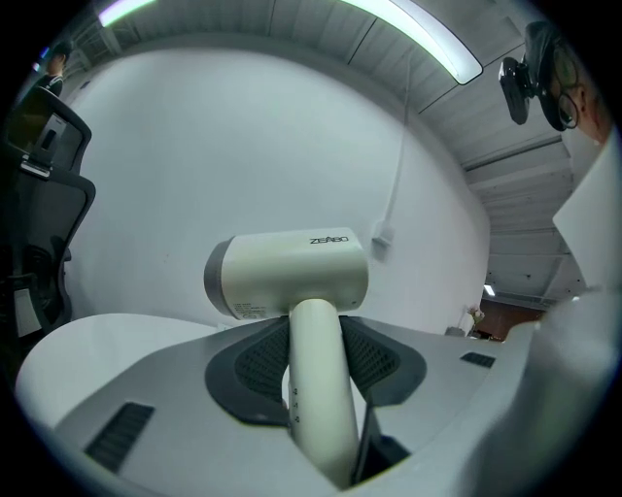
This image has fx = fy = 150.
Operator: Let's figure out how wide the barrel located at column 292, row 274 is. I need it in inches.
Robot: 2.2in
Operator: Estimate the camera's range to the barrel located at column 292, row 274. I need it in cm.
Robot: 9.1cm
